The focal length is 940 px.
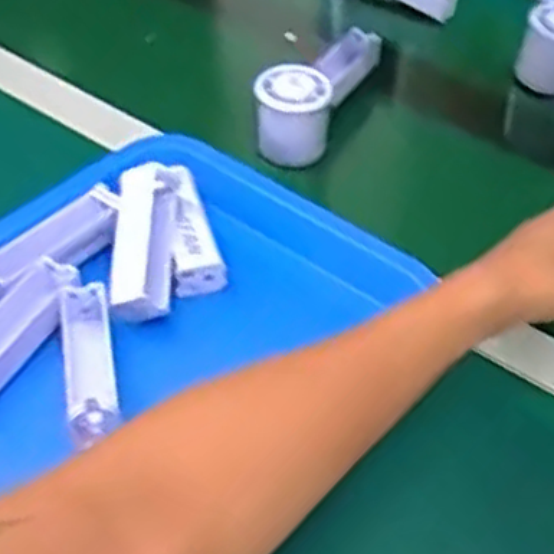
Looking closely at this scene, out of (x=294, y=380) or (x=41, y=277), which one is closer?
(x=294, y=380)

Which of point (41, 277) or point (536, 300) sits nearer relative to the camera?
point (536, 300)

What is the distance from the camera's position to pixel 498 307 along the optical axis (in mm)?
475

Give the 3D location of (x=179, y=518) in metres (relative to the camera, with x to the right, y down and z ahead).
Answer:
(-0.037, 0.092, 0.358)

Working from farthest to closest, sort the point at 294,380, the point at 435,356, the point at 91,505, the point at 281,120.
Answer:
1. the point at 281,120
2. the point at 435,356
3. the point at 294,380
4. the point at 91,505

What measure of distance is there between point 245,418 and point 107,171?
1.044 ft

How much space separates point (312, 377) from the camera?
0.416 metres

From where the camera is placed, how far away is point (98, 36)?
1.186 m

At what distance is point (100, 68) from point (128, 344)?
715mm

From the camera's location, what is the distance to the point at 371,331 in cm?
44.7

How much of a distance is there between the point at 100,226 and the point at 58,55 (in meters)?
0.610

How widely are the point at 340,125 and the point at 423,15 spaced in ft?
0.482

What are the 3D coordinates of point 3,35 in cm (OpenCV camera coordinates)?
(-31.0, -27.6, 111.5)

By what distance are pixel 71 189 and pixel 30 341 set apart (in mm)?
123

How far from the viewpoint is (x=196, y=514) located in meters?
0.363

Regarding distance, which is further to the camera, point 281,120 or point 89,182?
point 281,120

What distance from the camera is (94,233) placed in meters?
0.634

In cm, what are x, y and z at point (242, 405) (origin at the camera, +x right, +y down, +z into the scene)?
(-1.4, 5.3, 39.0)

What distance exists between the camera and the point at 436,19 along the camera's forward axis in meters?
0.920

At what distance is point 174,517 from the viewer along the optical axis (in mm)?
357

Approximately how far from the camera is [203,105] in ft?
4.112

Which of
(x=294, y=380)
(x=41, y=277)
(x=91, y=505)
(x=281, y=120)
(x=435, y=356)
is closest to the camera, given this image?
(x=91, y=505)

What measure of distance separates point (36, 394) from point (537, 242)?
321 mm
